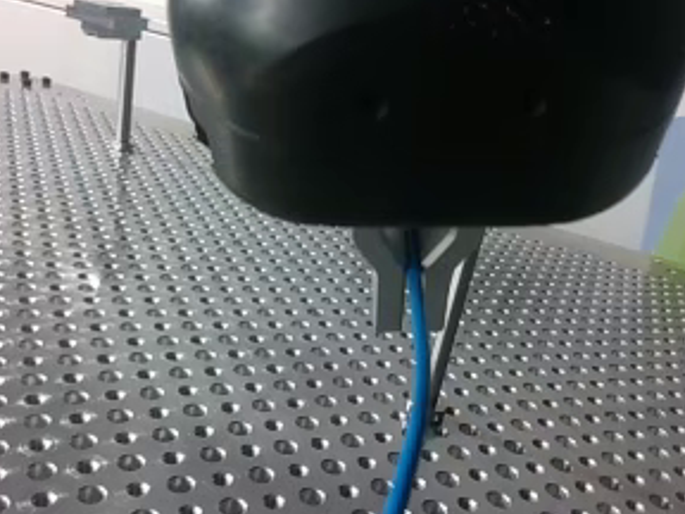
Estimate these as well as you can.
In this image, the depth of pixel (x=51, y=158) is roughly 56.1 centimetres.
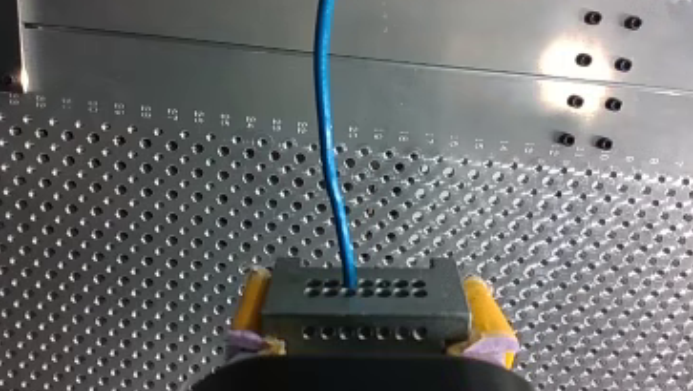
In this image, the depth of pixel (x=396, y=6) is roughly 42.6 centimetres.
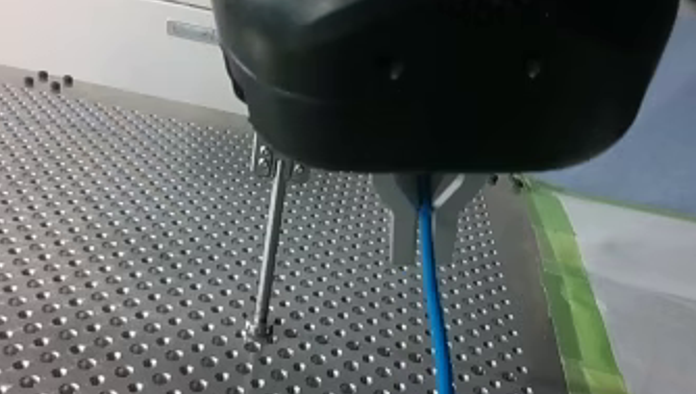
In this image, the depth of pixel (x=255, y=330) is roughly 39.4 centimetres.
